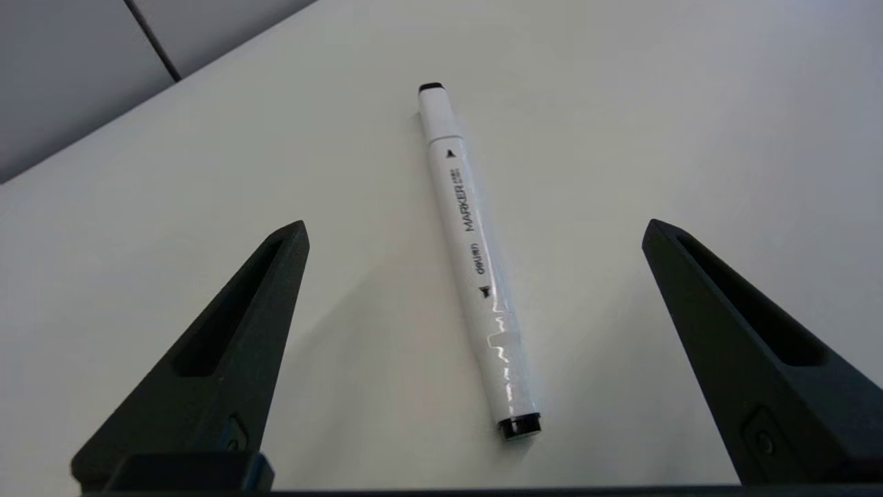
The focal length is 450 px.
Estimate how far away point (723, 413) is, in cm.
8.7
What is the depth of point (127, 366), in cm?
15.6
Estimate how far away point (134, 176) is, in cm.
19.9
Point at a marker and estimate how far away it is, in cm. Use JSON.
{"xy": [492, 322], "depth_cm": 14.7}
